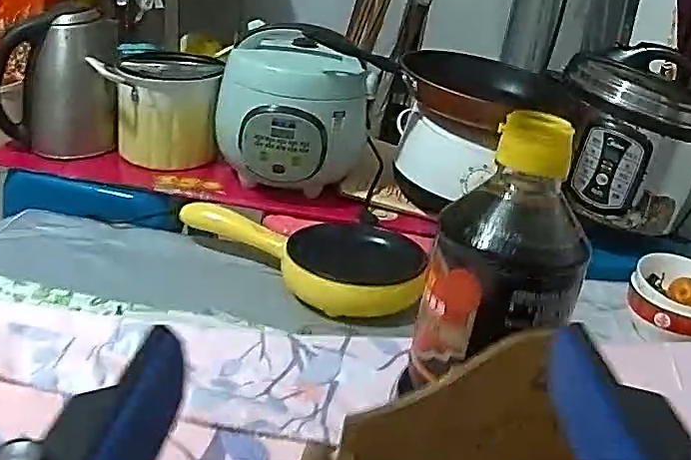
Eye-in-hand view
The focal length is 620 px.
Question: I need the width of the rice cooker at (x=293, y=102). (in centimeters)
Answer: 20.6 cm

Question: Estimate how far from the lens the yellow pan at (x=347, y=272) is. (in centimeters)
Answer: 59.6 cm

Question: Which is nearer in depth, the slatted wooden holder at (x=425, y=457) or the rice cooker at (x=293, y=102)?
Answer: the slatted wooden holder

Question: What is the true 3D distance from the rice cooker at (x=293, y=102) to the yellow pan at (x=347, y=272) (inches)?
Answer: 11.0 in

